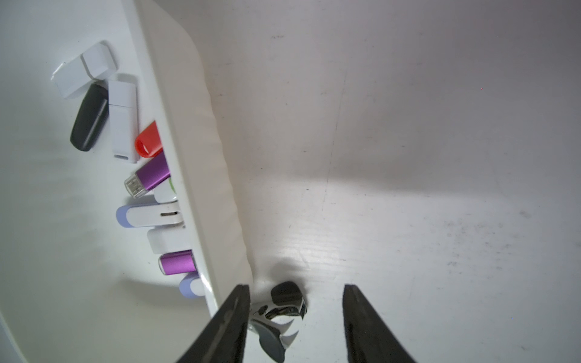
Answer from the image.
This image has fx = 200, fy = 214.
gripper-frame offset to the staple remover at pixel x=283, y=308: left by 0.6 cm; down by 6.7 cm; forward by 3.8 cm
